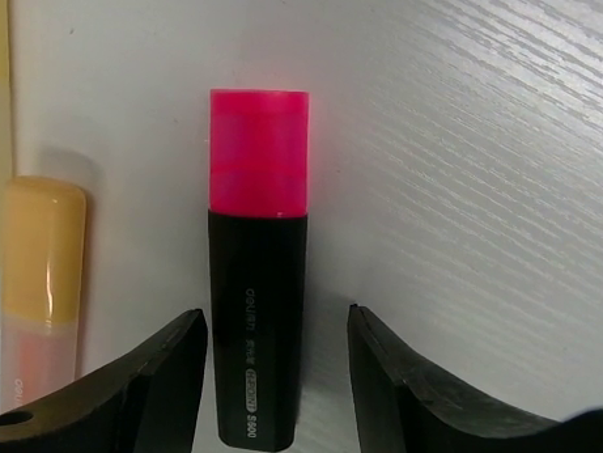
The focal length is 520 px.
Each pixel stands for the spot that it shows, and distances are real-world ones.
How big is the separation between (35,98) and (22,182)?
28 mm

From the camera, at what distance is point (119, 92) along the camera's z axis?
0.15 metres

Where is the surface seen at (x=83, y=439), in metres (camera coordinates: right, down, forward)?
(-0.028, 0.027, 0.065)

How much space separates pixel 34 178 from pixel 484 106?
0.414 ft

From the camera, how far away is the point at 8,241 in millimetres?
147

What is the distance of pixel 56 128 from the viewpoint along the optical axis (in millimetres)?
156

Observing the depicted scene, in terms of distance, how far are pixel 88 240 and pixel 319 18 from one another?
0.10 m

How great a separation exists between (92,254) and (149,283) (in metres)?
0.02

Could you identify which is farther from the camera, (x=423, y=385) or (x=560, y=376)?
(x=560, y=376)

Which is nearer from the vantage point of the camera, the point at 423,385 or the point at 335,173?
the point at 423,385

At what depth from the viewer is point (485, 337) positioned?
0.15 metres

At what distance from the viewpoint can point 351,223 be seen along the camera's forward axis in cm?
14.8

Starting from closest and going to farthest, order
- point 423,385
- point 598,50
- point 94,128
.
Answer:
point 423,385, point 598,50, point 94,128

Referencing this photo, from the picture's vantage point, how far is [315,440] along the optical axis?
163mm

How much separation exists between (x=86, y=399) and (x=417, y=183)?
0.10 metres

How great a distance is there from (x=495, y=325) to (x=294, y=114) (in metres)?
0.08

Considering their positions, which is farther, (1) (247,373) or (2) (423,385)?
(1) (247,373)

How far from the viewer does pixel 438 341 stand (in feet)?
0.49

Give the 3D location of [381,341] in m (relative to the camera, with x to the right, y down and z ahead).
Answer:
(0.018, 0.025, 0.113)

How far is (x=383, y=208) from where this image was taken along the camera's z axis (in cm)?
14.6

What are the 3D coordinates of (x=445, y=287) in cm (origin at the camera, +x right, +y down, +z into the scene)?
(4.1, 1.7, 14.8)

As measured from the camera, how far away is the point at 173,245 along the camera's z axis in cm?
15.7

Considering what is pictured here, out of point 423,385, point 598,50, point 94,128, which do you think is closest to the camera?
point 423,385
